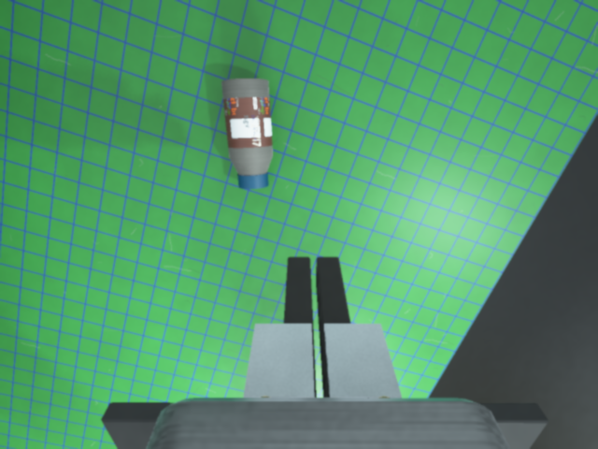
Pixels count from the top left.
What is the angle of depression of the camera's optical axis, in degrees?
About 72°.

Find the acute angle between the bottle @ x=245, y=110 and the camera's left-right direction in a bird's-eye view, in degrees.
About 88°.

